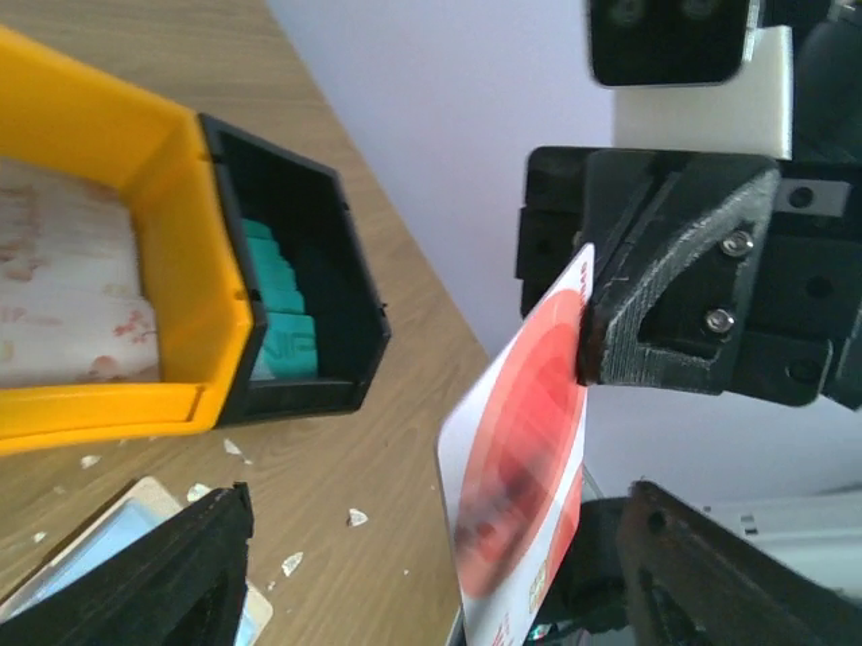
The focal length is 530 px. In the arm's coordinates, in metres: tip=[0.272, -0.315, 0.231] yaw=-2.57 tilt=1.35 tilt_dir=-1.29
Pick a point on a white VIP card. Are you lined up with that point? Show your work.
White VIP card: pixel (509, 443)
Spot straight below the gripper: (433, 517)
Gap right in the image: about -0.005 m, after correcting for the viewing angle (in raw pixels, the point is right of the landing spot)
Gap up in the image: about 0.005 m
Image right, in the arm's axes = (cos(yaw), sin(yaw)) = (cos(-2.57), sin(-2.57)) = (-0.841, -0.541)
Image up, in the arm's axes = (-sin(yaw), cos(yaw)) = (0.541, -0.841)
Move = gap right * image right + gap up * image up = -0.005 * (-0.841, -0.541) + 0.005 * (0.541, -0.841) = (0.007, -0.001) m
New position = tip + move = (0.272, -0.315) + (0.007, -0.001) = (0.279, -0.316) m
Length of the move = sqrt(0.007^2 + (-0.001)^2) = 0.007 m
Lined up (within 0.02 m)? 0.007 < 0.02, so yes
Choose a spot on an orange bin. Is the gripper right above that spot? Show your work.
Orange bin: pixel (73, 120)
Spot straight below the gripper: (433, 517)
Gap right in the image: about -0.096 m
Gap up in the image: about 0.227 m
Image right, in the arm's axes = (cos(yaw), sin(yaw)) = (cos(-2.57), sin(-2.57)) = (-0.841, -0.541)
Image up, in the arm's axes = (-sin(yaw), cos(yaw)) = (0.541, -0.841)
Move = gap right * image right + gap up * image up = -0.096 * (-0.841, -0.541) + 0.227 * (0.541, -0.841) = (0.204, -0.139) m
New position = tip + move = (0.272, -0.315) + (0.204, -0.139) = (0.476, -0.454) m
Length of the move = sqrt(0.204^2 + (-0.139)^2) = 0.247 m
Lined up (within 0.02 m)? 0.247 >= 0.02, so no
